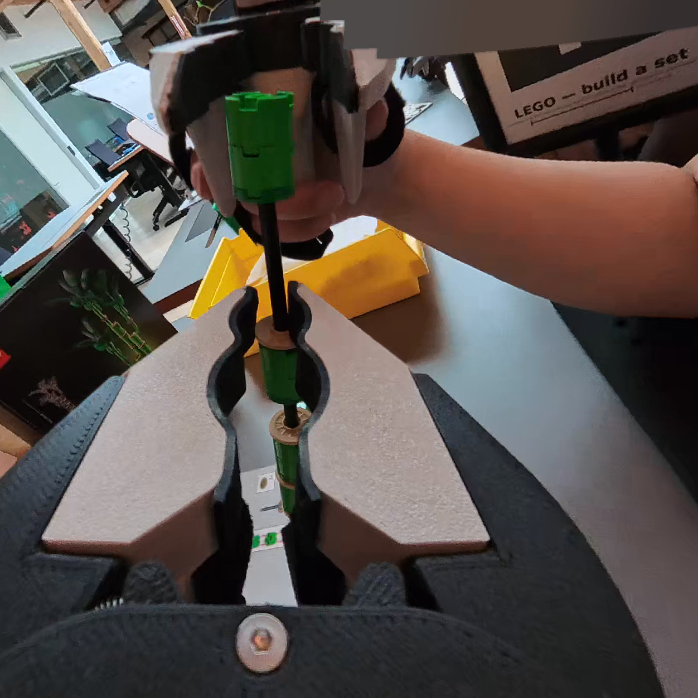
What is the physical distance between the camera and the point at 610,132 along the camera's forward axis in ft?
1.895

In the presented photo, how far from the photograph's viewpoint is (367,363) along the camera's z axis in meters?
0.101

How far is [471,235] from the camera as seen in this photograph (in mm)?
297

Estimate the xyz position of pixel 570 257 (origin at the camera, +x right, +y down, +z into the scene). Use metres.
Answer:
(0.132, -0.058, 0.304)

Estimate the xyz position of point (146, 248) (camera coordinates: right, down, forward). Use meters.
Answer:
(-2.041, -1.007, 4.132)

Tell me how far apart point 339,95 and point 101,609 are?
4.58 inches

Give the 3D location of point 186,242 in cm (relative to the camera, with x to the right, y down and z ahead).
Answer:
(-42.5, -27.5, 108.4)

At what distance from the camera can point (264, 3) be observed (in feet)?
0.682

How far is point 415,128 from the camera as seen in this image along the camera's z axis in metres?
0.885

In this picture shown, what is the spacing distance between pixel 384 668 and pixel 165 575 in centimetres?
2.9

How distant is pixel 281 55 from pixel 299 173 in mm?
49

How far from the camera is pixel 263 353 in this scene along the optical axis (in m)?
0.136

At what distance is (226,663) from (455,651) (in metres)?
0.025

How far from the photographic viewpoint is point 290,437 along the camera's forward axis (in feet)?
0.505

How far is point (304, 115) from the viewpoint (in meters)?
0.201

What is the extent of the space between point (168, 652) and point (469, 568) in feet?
0.131

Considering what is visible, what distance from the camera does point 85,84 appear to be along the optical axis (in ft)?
3.930
